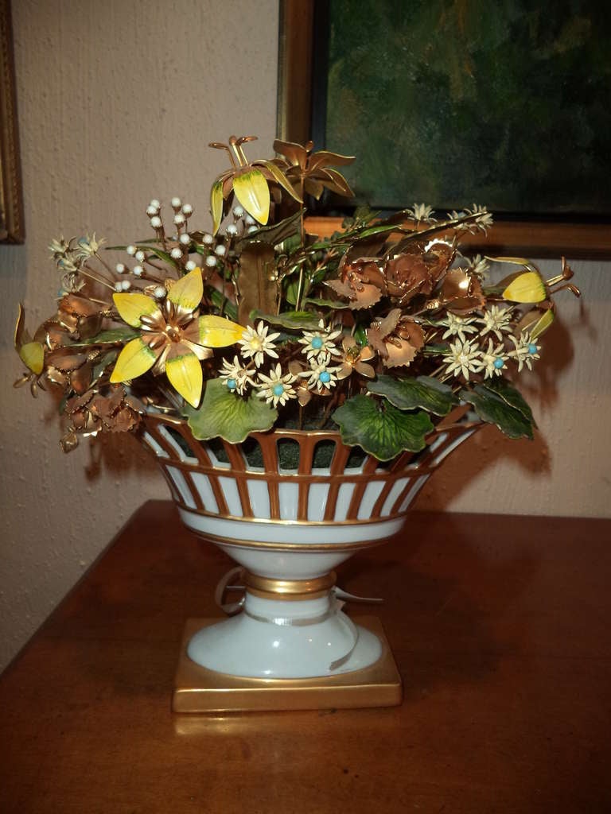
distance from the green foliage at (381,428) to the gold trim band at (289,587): 14.3 cm
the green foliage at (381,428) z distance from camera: 61.9 cm
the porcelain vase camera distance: 66.6 cm
